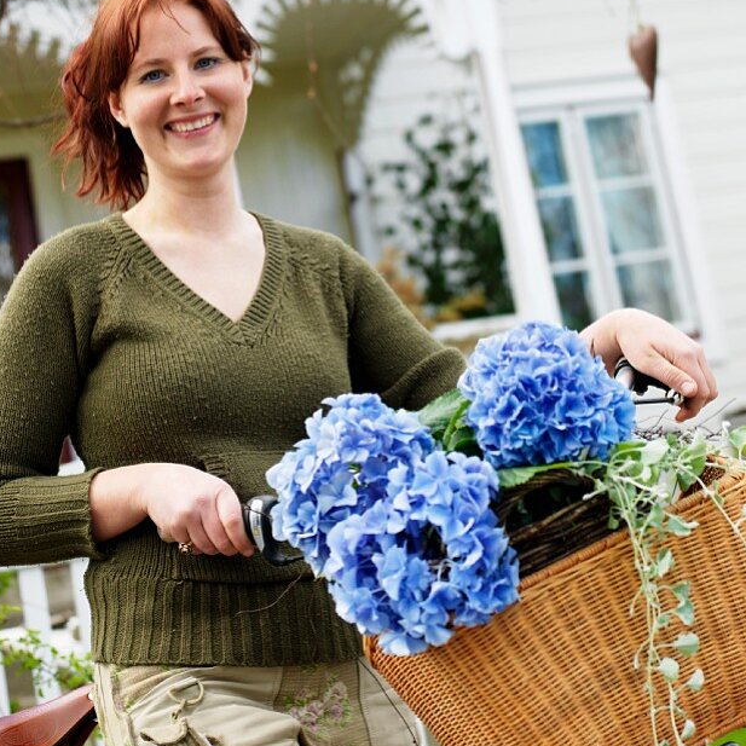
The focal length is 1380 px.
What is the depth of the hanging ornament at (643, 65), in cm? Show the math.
Edges: (650, 25), (650, 98)
True span ≈ 32.2 cm
Span in pixels = 98 - 25 = 73 px
Distance from the camera = focal length · true span / span in pixels = 1380 · 32.2 / 73 = 608.7 cm
